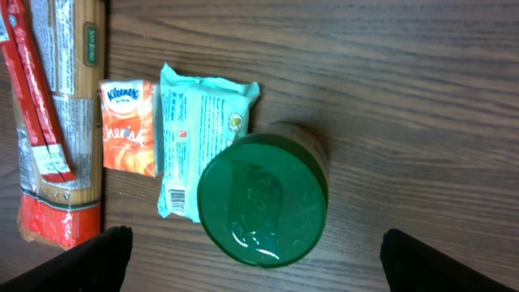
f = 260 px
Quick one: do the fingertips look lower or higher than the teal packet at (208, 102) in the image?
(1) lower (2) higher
(1)
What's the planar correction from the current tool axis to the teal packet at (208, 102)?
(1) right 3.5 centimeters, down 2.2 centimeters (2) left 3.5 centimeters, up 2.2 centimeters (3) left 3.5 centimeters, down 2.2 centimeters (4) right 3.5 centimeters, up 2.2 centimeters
(2)
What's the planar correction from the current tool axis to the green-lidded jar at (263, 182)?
right 0.3 centimeters, up 0.3 centimeters
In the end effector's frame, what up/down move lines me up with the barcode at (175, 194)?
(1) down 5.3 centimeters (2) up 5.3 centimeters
(1)
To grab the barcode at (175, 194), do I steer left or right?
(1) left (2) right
(1)
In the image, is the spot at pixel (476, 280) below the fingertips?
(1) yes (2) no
(1)
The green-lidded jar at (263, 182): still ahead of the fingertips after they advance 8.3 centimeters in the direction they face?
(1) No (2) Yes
(1)
